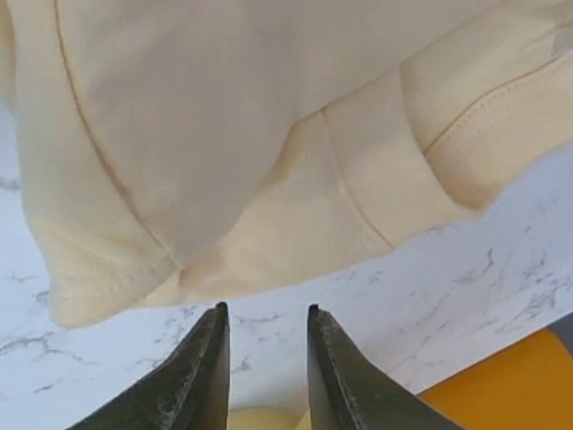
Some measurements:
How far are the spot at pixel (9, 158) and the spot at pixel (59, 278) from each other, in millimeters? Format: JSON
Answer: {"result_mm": 39}
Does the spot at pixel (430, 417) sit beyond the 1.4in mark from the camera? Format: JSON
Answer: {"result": true}
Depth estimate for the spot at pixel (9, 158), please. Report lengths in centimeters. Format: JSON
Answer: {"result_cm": 17.1}
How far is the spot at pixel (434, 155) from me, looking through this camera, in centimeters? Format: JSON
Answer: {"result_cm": 21.1}
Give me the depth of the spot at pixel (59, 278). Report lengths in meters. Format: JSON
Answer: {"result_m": 0.155}
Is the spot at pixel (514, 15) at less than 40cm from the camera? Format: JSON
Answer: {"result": true}
